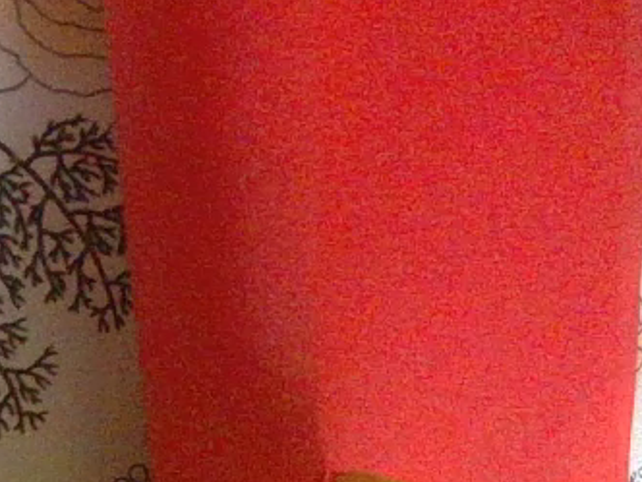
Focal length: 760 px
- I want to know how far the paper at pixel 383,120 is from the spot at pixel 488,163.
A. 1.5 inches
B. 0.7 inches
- B.
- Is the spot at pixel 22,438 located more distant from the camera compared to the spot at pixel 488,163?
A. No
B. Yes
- A.
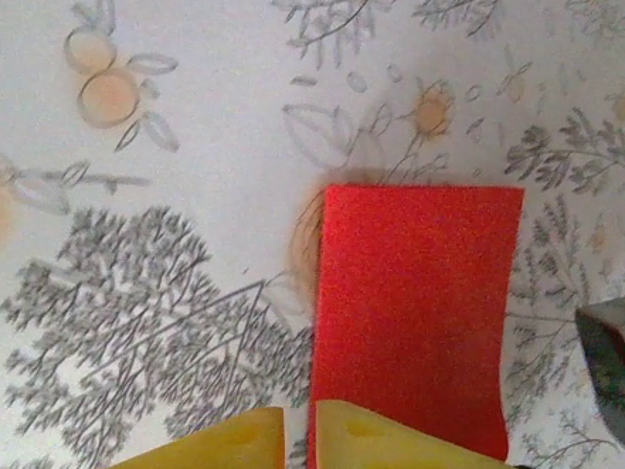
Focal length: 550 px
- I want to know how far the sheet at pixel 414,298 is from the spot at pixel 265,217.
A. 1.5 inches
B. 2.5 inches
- B.
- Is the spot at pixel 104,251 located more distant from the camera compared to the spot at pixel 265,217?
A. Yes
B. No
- B.
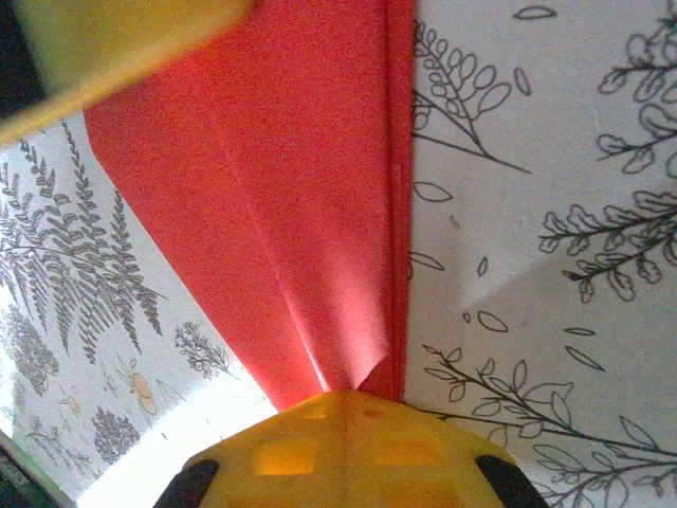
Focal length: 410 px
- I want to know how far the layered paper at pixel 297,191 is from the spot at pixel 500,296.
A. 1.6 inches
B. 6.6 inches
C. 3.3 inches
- A.
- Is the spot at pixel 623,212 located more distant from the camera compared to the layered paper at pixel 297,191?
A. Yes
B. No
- B.
